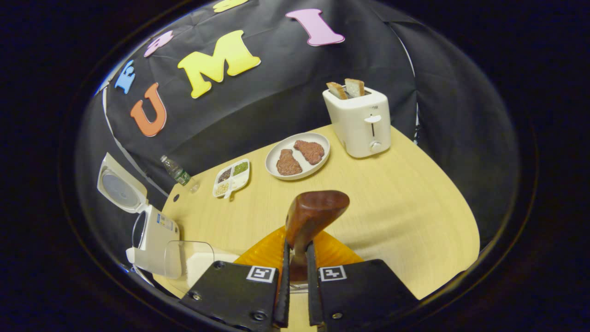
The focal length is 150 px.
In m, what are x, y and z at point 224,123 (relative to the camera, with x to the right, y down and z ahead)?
(-0.332, -0.240, 0.598)

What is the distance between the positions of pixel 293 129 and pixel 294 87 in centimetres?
21.7

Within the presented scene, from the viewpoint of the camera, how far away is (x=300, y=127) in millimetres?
643

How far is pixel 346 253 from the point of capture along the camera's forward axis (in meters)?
0.088

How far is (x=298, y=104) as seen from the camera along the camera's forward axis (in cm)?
57.9

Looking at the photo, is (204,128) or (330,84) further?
(204,128)

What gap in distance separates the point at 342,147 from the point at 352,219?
24.3cm

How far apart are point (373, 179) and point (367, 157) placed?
7.7 centimetres

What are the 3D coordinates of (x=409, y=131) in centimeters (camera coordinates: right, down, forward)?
(66.8, -25.3, 65.3)

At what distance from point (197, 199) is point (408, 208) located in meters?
0.686

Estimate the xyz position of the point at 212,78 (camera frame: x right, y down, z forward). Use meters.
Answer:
(-0.374, -0.459, 0.458)

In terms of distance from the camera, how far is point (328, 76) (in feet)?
1.638

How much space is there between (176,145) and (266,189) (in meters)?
0.670

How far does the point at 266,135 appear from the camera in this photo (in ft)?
2.157

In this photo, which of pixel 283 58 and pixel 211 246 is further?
pixel 283 58

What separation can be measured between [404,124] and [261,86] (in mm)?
766

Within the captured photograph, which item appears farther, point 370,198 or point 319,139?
point 319,139

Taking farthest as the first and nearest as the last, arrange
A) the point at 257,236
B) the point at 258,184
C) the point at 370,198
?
the point at 258,184 > the point at 257,236 > the point at 370,198

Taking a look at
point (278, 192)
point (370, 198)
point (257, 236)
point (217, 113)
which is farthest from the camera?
point (217, 113)

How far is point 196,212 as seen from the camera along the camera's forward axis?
1.436 feet

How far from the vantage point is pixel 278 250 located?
0.097m

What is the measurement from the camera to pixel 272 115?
0.599m

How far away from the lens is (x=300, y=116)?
2.007ft
